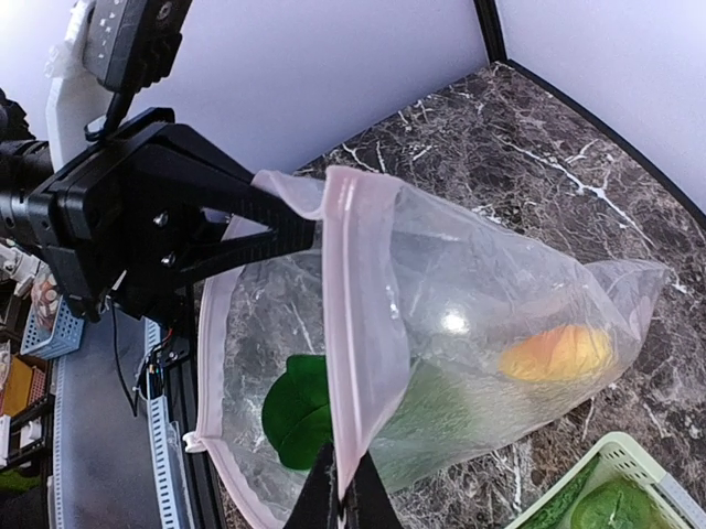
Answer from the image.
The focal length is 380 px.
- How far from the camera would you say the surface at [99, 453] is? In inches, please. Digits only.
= 21.2
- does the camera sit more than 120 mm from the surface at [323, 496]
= no
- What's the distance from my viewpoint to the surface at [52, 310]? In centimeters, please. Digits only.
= 69.2
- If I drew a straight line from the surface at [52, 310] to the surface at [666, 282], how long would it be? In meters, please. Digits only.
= 1.103
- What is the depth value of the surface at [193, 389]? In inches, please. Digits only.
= 20.5
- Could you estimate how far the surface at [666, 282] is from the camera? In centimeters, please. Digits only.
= 31.4
